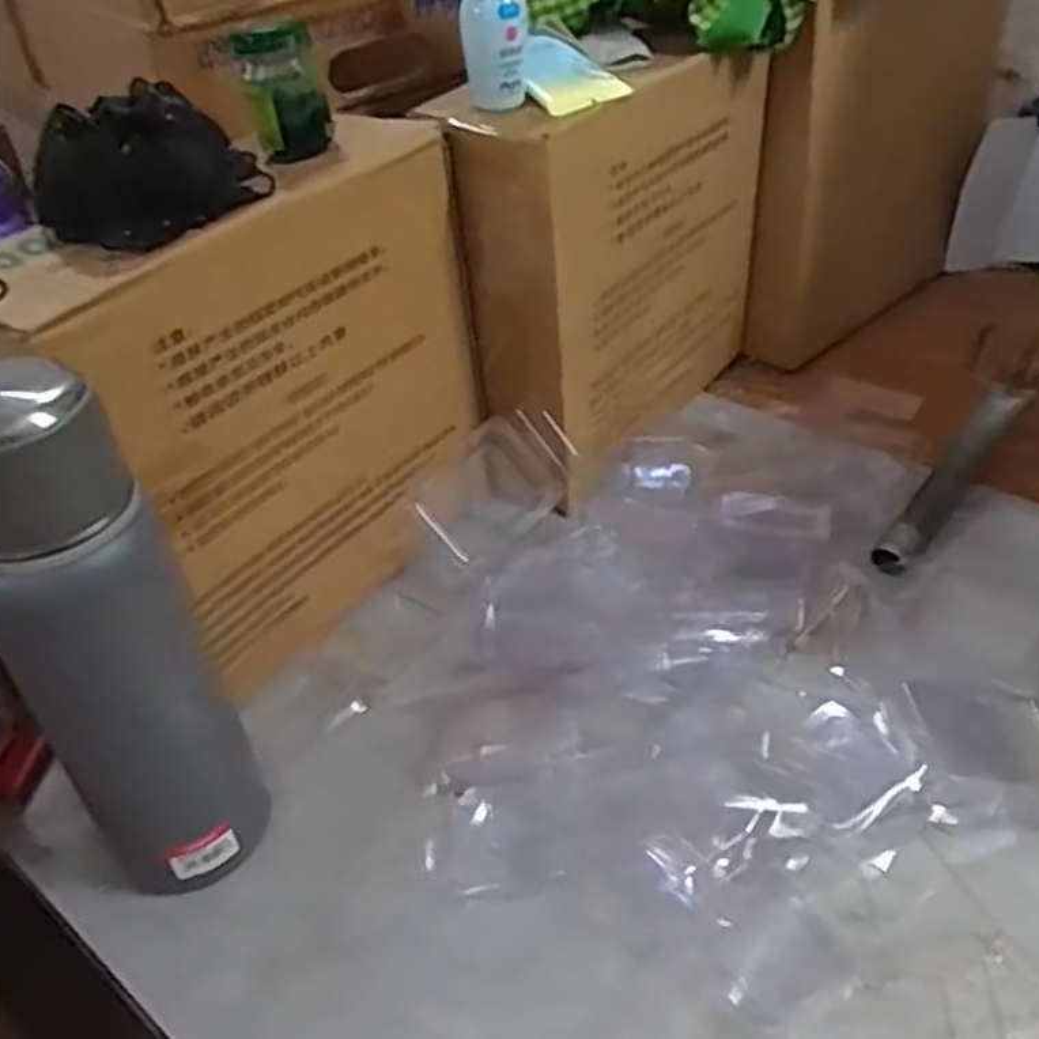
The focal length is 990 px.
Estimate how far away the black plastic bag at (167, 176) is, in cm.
48.7
